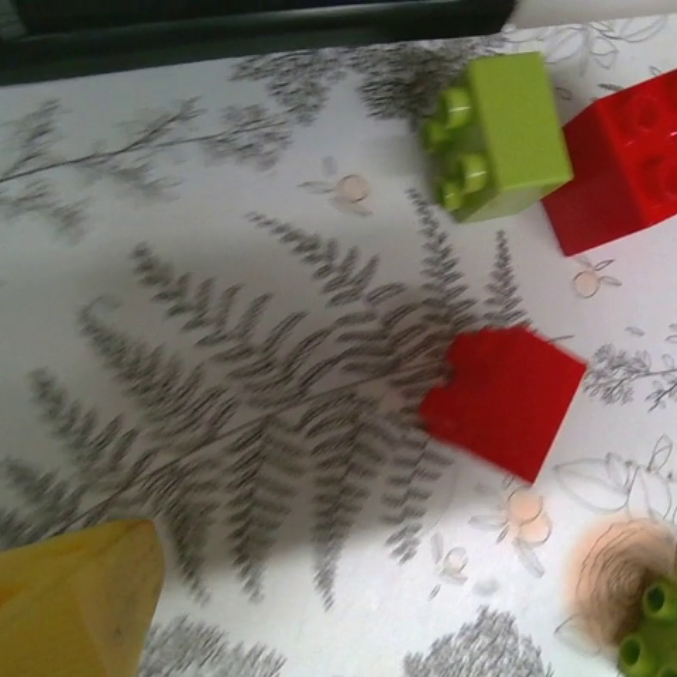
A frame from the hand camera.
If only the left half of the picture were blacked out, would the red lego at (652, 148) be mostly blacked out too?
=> no
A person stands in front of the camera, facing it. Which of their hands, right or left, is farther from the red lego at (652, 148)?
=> right
